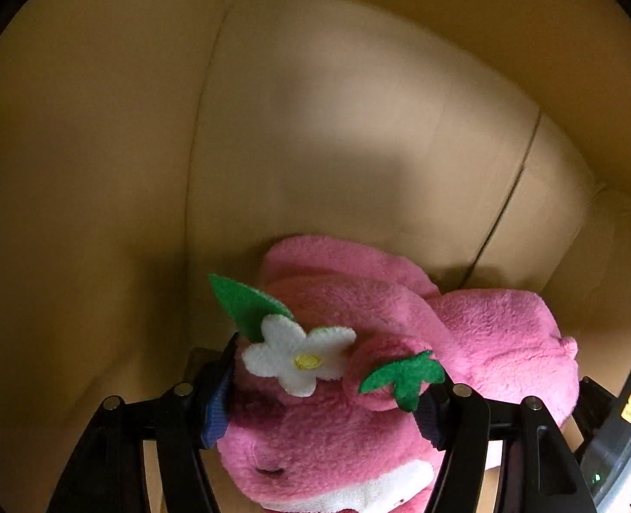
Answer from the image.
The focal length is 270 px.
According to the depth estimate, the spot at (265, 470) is 0.084 m from the camera.
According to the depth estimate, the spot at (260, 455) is 0.084 m from the camera.
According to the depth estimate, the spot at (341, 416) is 0.083 m from the camera.
